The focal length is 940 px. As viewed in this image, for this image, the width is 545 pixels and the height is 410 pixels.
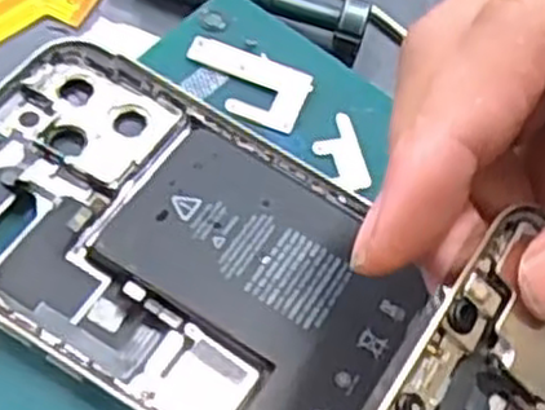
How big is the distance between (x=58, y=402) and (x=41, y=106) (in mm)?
79

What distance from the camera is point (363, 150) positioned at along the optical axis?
0.860 feet

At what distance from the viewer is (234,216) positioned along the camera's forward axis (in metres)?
0.24

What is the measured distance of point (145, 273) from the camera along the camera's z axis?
22.6cm

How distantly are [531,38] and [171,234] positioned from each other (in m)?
0.10

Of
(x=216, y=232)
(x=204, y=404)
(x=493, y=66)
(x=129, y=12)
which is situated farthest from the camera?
(x=129, y=12)

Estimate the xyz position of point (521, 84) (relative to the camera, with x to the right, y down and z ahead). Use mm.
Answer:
(44, -21, 166)

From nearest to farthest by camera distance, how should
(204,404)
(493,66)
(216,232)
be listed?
(493,66) → (204,404) → (216,232)

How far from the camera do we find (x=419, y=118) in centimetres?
17.3

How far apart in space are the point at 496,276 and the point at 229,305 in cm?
7.3

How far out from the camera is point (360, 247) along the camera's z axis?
0.17 m

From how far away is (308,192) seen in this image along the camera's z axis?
0.25 metres

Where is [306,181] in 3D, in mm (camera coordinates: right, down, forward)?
(9, -6, 248)

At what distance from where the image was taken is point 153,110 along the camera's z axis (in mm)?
258

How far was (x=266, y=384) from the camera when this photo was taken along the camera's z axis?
0.22 meters

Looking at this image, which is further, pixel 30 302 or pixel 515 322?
pixel 30 302

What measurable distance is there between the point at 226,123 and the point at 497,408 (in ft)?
0.36

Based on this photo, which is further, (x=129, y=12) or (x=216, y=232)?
(x=129, y=12)

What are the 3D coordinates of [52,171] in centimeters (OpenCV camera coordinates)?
(-5.6, -0.9, 24.2)

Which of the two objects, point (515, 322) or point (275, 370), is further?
point (275, 370)

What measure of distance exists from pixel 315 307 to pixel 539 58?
8.9cm

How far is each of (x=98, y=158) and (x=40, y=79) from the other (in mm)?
31

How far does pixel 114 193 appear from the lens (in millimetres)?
239
